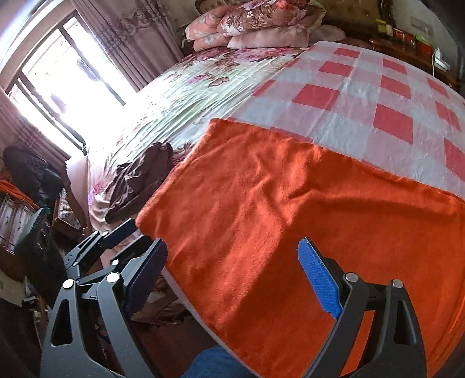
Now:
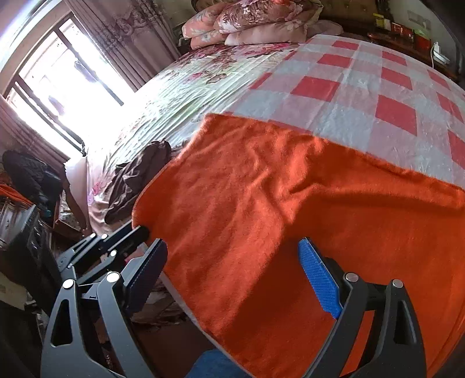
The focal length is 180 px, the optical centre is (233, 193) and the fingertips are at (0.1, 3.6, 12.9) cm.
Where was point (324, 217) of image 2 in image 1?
[321, 221]
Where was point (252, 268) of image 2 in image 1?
[253, 266]
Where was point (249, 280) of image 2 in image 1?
[250, 277]
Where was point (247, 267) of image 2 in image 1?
[248, 266]
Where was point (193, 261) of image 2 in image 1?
[197, 260]
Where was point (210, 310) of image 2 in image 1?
[213, 305]
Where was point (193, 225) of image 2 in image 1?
[197, 225]
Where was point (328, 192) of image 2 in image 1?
[325, 197]
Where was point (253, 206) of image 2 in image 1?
[255, 209]
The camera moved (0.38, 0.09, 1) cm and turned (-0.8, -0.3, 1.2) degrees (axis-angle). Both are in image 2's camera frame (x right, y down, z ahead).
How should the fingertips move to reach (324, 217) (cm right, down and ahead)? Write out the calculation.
Same point in image 1: (321, 221)
Lens distortion: too large to triangulate
Depth by eye: about 11.0 cm
Right of the camera: about 6.1 cm
Down from the camera: about 1.6 cm
From the fingertips = (right, down, depth) - fingertips = (6.1, 1.6, 11.0) - (0.1, 3.6, 12.9) = (6.0, -2.0, -1.9) cm
Would the fingertips close on that exact spot? no
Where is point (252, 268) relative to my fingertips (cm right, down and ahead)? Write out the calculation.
Same point in image 1: (253, 266)
Lens distortion: small
Corrected for the turn = (253, 266) rotated by (0.8, 0.3, -1.2) degrees = (255, 263)
Shift in y = 263 - 268 = -5 px, too small to triangulate
Depth by eye: about 11.4 cm
Right of the camera: about 1.3 cm
Down from the camera: about 5.1 cm
From the fingertips = (right, down, depth) - fingertips = (1.3, 5.1, 11.4) - (0.1, 3.6, 12.9) = (1.2, 1.5, -1.5) cm
Would the fingertips close on that exact spot? yes
